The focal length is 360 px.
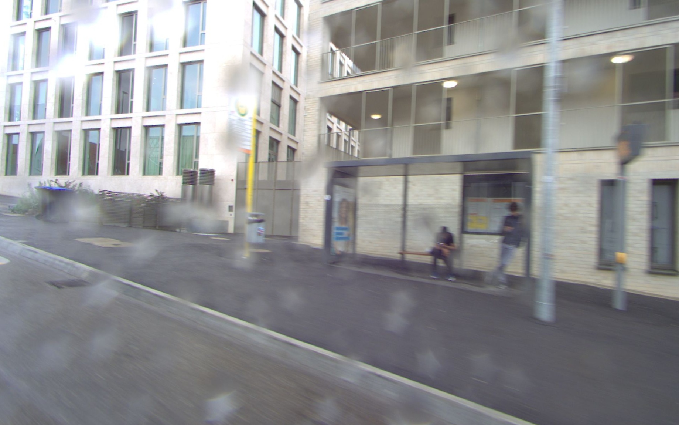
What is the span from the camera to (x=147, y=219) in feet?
48.4

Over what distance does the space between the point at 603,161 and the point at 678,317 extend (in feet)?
13.4

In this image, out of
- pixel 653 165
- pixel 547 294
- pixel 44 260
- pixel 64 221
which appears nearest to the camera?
pixel 547 294

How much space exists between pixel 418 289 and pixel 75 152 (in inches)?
1099

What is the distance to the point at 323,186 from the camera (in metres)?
13.1

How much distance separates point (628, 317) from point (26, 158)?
35.7 metres

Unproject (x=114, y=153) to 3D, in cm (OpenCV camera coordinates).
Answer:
(-1536, -384, 2484)

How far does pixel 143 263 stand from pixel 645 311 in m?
9.55

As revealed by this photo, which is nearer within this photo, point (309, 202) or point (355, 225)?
point (355, 225)

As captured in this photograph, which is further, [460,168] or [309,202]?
[309,202]

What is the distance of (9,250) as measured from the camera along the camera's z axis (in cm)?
740

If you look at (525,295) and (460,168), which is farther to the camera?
(460,168)

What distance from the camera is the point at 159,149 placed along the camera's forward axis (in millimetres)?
23572

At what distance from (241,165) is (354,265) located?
1407cm

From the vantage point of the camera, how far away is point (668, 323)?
20.4 ft

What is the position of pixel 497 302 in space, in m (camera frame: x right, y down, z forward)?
(2.78, 1.52, 6.39)

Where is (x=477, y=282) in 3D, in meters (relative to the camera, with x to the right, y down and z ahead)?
(3.13, 1.52, 8.26)

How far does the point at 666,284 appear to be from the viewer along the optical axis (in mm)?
8542

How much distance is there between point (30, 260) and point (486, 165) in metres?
9.16

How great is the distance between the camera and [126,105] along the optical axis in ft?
80.9

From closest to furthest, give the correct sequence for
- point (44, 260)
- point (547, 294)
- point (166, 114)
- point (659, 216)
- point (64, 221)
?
point (547, 294) → point (44, 260) → point (659, 216) → point (64, 221) → point (166, 114)

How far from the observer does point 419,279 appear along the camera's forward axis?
828 cm

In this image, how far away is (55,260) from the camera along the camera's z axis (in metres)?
6.52
